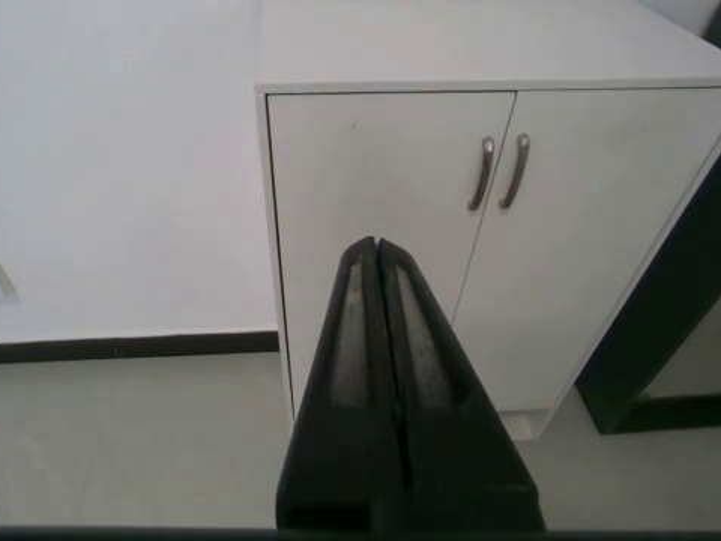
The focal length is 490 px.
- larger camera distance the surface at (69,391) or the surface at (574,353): The surface at (69,391).
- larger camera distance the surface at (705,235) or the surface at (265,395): The surface at (265,395).
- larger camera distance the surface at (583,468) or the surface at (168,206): The surface at (583,468).
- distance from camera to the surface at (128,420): 107.4 cm.
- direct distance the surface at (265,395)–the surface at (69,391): 45.4 cm.
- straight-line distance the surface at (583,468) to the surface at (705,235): 56.4 cm.
